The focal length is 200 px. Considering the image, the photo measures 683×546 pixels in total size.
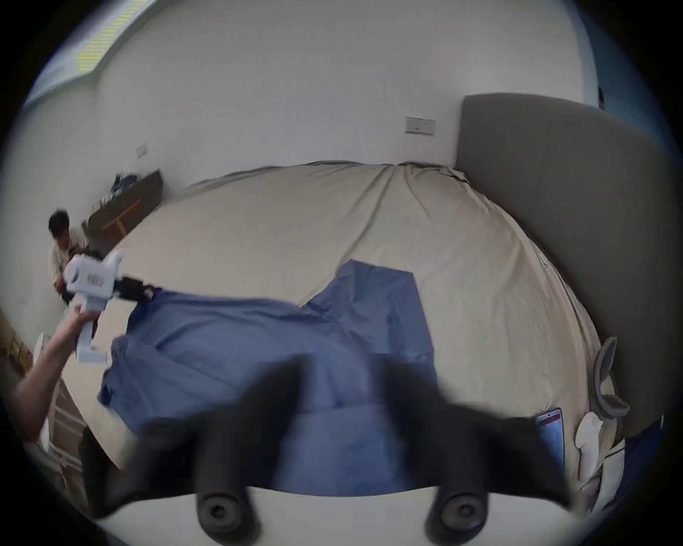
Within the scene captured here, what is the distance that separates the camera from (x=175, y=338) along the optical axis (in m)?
0.29

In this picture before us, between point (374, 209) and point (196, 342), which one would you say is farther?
point (374, 209)

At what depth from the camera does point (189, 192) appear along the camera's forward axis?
105.4 cm

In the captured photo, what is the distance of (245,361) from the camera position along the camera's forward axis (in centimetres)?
26.9

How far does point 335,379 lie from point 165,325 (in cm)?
37.0

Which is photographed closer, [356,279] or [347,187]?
[356,279]

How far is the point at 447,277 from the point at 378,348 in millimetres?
225

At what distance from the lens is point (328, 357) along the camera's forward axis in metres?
0.27

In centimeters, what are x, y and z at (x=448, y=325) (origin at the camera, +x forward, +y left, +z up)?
(30.3, -17.9, -8.6)

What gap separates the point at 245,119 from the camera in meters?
0.94

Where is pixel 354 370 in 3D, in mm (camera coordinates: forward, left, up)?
(248, -17, -129)

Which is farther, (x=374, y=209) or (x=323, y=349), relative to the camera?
(x=374, y=209)

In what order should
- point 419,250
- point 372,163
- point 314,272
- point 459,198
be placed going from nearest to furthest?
point 314,272, point 419,250, point 459,198, point 372,163

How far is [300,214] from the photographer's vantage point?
61.1cm

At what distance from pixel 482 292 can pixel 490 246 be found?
19.3 cm

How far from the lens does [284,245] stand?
49.2cm

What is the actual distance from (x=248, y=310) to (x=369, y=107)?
119.8 centimetres

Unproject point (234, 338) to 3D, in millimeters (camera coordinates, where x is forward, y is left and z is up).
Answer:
(298, 178, -109)

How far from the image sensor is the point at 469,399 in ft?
0.69

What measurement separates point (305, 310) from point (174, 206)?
1.20m

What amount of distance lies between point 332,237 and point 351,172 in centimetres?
60.5

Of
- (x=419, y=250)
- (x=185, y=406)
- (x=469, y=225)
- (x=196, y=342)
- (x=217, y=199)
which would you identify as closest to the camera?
(x=185, y=406)

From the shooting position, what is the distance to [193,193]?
1013 mm
